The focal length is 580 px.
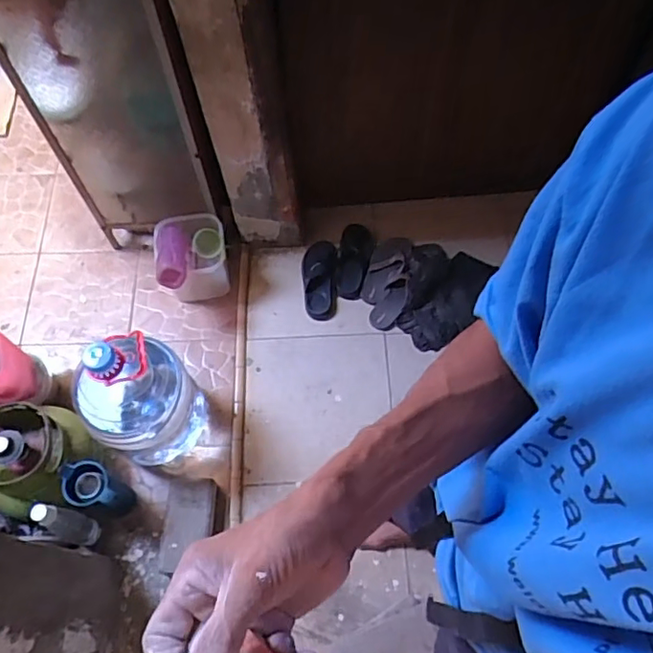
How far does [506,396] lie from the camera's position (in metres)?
0.426

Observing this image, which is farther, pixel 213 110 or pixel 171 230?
pixel 171 230

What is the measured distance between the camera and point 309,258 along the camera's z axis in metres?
1.695

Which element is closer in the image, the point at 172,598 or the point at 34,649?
the point at 172,598

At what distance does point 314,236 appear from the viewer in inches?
67.73

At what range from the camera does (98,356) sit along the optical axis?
1101 mm

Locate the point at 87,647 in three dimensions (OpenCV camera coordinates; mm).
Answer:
(-471, 633, 1143)

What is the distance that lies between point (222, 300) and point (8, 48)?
0.784m

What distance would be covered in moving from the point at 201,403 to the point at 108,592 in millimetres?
494

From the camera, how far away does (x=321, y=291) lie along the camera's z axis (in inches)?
65.65

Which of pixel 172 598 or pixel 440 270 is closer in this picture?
pixel 172 598

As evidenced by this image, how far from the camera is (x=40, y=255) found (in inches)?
70.51

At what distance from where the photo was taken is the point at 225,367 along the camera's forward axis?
158.8cm

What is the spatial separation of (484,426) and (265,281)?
1349mm

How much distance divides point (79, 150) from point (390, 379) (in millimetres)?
969

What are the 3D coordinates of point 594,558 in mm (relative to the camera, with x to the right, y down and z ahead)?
(131, 113, 283)

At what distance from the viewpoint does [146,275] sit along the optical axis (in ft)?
5.668

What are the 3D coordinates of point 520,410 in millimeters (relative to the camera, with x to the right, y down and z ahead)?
(142, 61, 424)

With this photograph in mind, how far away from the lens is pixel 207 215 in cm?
162.4

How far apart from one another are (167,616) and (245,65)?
1099 mm

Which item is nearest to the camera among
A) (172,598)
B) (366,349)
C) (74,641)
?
(172,598)

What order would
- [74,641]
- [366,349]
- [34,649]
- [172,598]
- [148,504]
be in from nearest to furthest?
[172,598], [34,649], [74,641], [148,504], [366,349]

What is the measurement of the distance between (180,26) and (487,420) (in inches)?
40.88
